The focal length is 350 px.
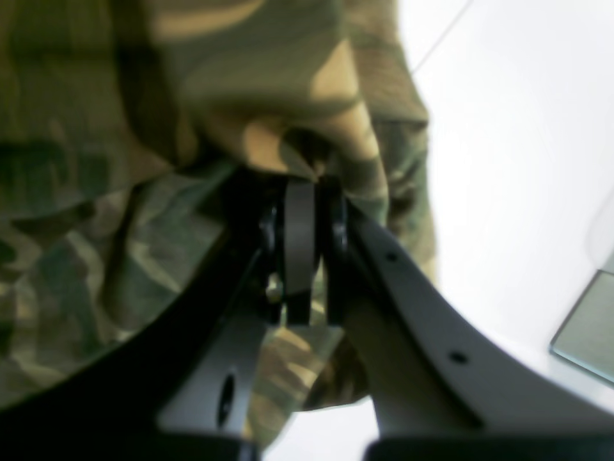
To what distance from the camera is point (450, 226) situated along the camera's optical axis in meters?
0.263

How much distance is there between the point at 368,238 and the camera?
88mm

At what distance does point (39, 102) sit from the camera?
0.126 m

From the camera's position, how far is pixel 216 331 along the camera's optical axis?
6.3 centimetres

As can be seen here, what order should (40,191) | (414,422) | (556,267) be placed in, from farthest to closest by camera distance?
(556,267) → (40,191) → (414,422)

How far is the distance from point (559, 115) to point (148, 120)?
318mm

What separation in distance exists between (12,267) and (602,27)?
17.13 inches

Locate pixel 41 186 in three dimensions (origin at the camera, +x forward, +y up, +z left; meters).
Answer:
(0.131, 0.017, 0.099)

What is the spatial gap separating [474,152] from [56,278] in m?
0.264

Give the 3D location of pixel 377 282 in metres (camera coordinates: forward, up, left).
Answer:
(0.075, -0.011, -0.015)

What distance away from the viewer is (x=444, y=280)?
27.4 centimetres

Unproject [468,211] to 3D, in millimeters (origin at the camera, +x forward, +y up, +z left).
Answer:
(268, 14, -124)

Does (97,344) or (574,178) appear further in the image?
(574,178)

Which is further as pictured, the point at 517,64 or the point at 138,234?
the point at 517,64

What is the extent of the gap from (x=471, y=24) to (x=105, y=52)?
0.717 ft

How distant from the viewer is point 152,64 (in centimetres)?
13.0

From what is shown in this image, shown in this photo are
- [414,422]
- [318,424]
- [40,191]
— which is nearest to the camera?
[414,422]

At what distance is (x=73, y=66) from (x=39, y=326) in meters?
0.105

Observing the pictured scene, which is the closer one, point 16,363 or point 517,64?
point 16,363

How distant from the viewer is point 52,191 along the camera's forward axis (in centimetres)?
13.2

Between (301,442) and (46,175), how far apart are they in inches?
8.84

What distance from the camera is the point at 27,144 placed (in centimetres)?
12.8

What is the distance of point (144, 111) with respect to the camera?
134mm
